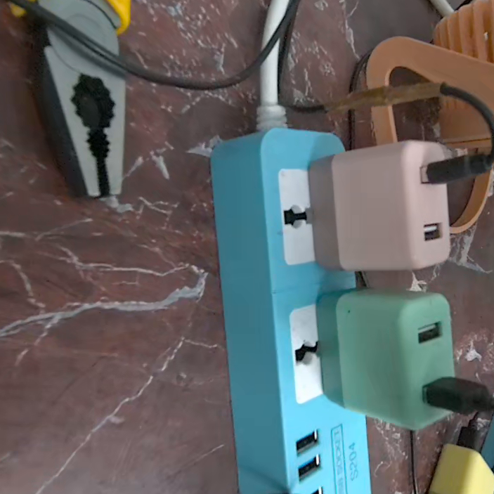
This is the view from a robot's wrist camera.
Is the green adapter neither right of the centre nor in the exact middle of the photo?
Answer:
no
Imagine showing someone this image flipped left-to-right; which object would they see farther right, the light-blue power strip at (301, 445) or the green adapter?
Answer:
the light-blue power strip
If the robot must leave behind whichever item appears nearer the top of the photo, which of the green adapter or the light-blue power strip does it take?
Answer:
the light-blue power strip
